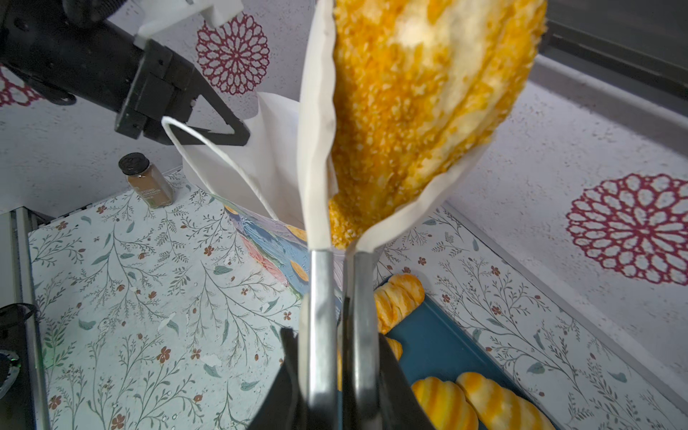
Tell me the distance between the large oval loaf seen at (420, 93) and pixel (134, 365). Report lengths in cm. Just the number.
49.4

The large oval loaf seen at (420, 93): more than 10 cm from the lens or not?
nope

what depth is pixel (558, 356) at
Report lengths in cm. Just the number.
39.8

